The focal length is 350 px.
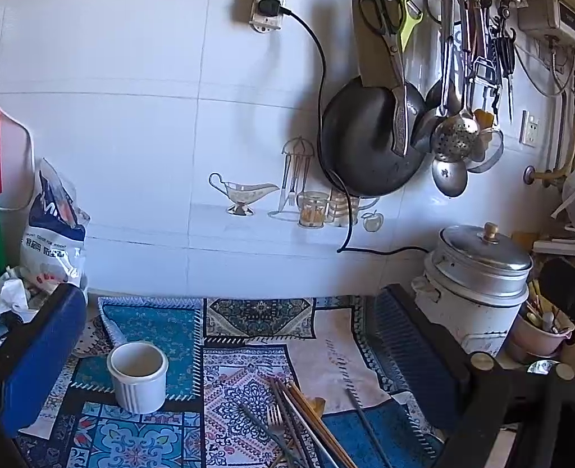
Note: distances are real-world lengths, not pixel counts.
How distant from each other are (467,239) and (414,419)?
362mm

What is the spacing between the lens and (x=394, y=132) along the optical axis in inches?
21.98

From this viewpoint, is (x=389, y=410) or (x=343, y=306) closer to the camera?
(x=389, y=410)

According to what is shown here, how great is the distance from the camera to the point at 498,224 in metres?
0.824

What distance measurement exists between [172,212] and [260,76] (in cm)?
31.0

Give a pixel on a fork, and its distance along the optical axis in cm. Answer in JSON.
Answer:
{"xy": [275, 419], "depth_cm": 51.6}

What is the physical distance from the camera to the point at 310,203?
2.268 ft

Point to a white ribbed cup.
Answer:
[137, 369]

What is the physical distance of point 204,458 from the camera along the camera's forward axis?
0.422m

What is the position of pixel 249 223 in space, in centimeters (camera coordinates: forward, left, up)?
(68.3, 7.6, 2.2)

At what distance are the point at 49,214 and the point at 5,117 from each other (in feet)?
0.861

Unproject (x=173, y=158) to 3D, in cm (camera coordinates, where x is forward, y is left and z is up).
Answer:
(60.5, 21.1, 13.9)

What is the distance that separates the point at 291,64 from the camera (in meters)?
0.580

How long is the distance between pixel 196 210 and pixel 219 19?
14.41 inches

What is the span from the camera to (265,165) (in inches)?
25.37

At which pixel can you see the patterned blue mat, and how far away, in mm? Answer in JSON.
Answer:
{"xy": [139, 445], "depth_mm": 410}

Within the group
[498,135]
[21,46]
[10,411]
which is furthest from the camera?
[498,135]

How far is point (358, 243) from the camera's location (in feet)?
2.455

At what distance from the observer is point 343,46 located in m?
0.583

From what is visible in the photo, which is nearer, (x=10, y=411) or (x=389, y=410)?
(x=10, y=411)
